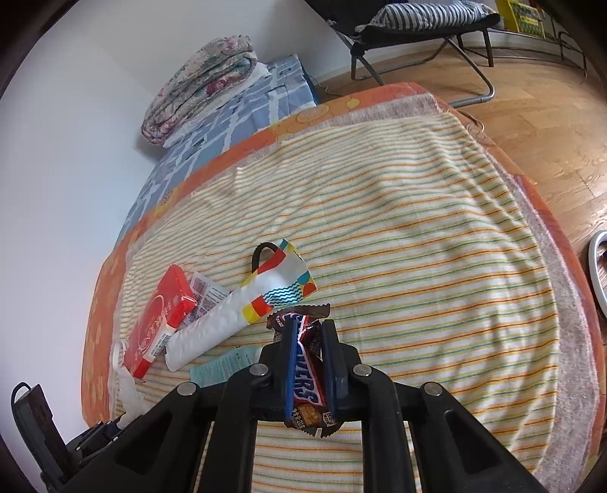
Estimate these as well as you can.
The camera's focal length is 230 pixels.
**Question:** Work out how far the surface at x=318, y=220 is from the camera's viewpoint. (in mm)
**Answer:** approximately 210 mm

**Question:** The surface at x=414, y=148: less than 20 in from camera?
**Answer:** yes

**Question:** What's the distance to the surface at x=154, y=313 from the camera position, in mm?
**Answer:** approximately 231 mm

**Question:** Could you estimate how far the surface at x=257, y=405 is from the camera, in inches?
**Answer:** approximately 2.4 in

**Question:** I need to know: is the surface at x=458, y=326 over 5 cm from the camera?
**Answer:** yes

